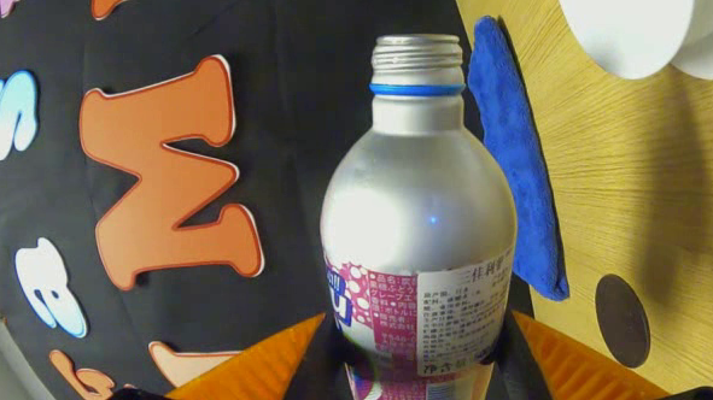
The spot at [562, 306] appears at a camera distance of 0.368 m.
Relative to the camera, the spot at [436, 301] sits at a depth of 0.095 m.
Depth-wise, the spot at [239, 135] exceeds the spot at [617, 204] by 0.331 m.
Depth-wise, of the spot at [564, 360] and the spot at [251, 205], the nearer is the spot at [564, 360].
